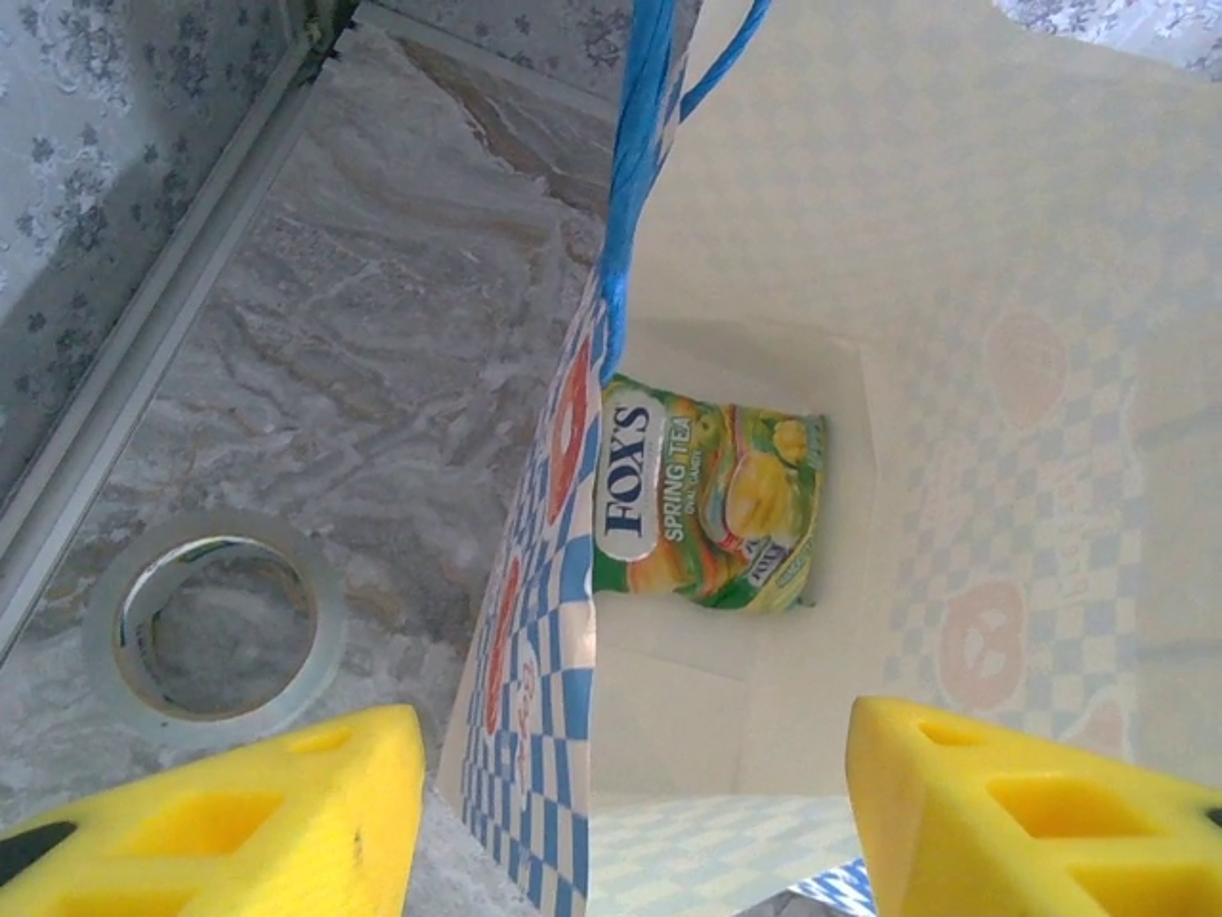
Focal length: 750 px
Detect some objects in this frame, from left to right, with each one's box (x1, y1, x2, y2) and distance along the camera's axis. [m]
clear tape roll: [82, 510, 346, 749]; 0.311 m
checkered paper bag: [439, 0, 1222, 915]; 0.317 m
green candy bag: [594, 374, 827, 613]; 0.416 m

